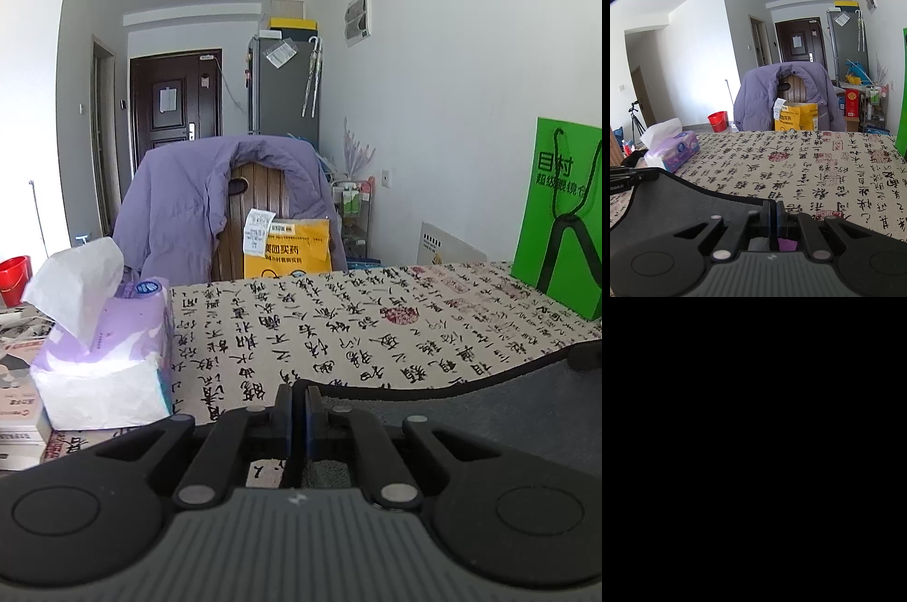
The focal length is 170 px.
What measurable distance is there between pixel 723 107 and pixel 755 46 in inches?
55.63

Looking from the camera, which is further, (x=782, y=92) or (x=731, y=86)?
(x=731, y=86)

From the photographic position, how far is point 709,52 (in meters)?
2.421

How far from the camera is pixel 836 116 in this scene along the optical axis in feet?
2.409

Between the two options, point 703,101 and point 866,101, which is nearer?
point 866,101

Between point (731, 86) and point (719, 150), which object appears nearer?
point (719, 150)

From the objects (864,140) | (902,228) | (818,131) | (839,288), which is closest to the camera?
(839,288)

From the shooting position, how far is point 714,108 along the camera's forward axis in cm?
297.3

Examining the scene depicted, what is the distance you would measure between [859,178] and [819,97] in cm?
51.0

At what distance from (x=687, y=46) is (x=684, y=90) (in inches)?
34.32

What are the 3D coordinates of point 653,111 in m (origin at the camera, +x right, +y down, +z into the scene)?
(-2.742, -1.002, 3.729)

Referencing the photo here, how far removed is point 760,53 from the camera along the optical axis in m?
3.210

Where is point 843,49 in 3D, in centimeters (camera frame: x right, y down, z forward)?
(125.5, -157.5, 205.9)

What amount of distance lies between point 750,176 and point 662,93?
3949 millimetres

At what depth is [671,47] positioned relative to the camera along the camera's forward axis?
8.571ft

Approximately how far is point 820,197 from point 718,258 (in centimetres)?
20.7

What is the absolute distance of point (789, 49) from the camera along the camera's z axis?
389.8 centimetres

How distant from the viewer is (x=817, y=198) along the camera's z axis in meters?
0.225

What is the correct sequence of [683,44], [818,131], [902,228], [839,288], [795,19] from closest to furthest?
[839,288] → [902,228] → [818,131] → [683,44] → [795,19]

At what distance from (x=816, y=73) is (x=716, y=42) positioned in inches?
90.91

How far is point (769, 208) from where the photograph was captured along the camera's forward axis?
10.8 cm

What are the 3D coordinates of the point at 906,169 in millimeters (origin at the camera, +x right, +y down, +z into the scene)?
(267, 31, 219)

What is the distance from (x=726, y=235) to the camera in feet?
0.217
